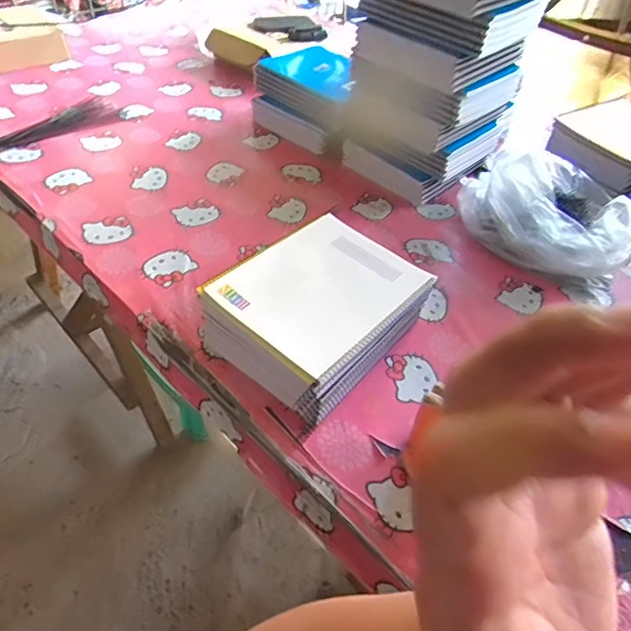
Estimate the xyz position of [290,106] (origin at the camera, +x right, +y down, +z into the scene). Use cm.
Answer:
(-5.6, -45.7, 111.1)

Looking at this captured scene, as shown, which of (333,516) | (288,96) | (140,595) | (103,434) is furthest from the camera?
(103,434)

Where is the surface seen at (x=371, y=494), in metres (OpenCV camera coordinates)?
(0.064, 0.202, 0.575)

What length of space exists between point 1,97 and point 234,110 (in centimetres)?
51.4

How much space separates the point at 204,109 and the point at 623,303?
0.961 m

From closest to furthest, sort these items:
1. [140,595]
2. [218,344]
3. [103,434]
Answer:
1. [218,344]
2. [140,595]
3. [103,434]

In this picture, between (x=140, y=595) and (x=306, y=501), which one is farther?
(x=140, y=595)

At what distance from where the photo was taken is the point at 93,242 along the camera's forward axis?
82.8cm

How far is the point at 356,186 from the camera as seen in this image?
3.403 feet

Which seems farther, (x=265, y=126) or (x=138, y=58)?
(x=138, y=58)

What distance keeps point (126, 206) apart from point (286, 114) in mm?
429

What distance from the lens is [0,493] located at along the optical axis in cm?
136.9

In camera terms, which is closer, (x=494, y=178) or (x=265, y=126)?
(x=494, y=178)

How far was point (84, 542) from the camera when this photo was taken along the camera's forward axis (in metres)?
1.298

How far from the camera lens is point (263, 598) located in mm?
1248

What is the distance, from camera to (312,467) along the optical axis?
1.922 feet

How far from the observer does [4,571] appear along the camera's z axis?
4.078ft

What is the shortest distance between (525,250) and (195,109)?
2.652 ft

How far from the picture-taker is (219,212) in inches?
36.17

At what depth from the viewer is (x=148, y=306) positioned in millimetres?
737

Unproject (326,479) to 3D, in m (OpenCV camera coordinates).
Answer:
(0.013, 0.186, 0.578)

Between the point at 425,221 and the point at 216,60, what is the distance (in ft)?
2.686
